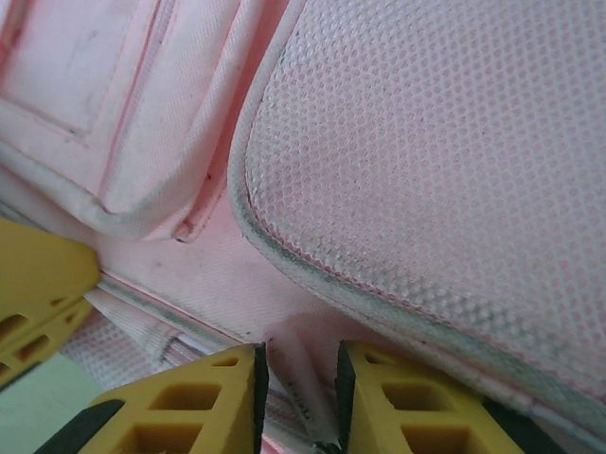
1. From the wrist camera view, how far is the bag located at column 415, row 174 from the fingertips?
The separation between the fingertips and the bag located at column 415, row 174 measures 5.3 cm.
